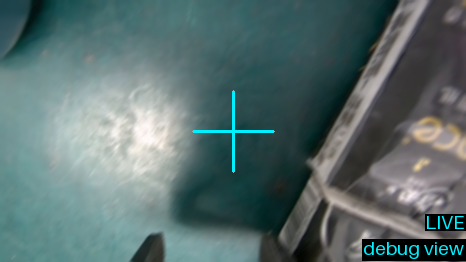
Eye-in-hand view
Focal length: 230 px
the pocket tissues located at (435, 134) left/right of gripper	right
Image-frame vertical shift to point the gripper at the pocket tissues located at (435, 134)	up
